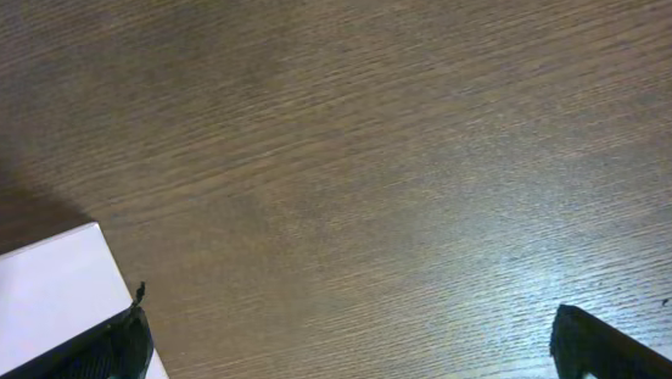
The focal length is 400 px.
1. How far away does point (535, 89) sit from the point where this was shot, in mm? Tell me briefly.
Close to 210 mm.
2. From the camera's point of view, is point (205, 269) more than 400 mm away?
No.
3. What's the straight distance from point (317, 1) over to point (228, 81), in mm? Tell me briefly.
roughly 64 mm
4. How much distance separates the camera from point (207, 327), in mm? Tell me briefly.
Approximately 243 mm.
5. Are the camera and point (95, 3) separated by more than 500 mm?
No.
